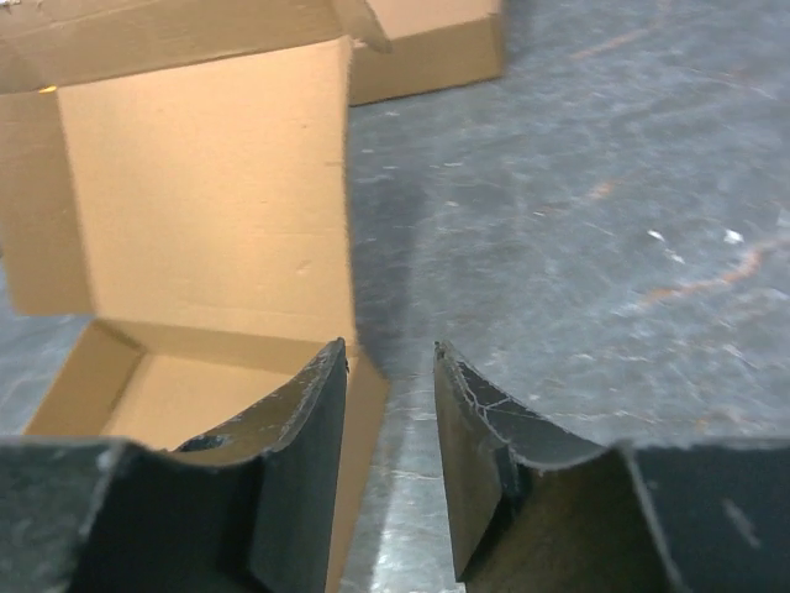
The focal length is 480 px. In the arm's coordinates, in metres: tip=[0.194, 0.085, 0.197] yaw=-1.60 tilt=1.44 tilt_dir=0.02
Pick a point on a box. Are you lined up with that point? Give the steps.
Box: at (174, 135)
Spot straight below the gripper: (488, 471)
Offset right in the picture ≈ -0.166 m
Offset up in the picture ≈ 0.197 m
Picture right, in the arm's axes = (cos(yaw), sin(yaw)) = (cos(-1.60), sin(-1.60)) = (-0.029, -1.000)
Picture up, in the arm's axes = (-sin(yaw), cos(yaw)) = (1.000, -0.029)
Move = offset right · picture right + offset up · picture up = -0.166 · (-0.029, -1.000) + 0.197 · (1.000, -0.029) = (0.202, 0.160) m
Target = tip + move = (0.194, 0.085) + (0.202, 0.160) = (0.396, 0.245) m
Distance to move = √(0.202² + 0.160²) = 0.258 m
Lined up (within 0.02 m)? 0.258 ≥ 0.02, so no
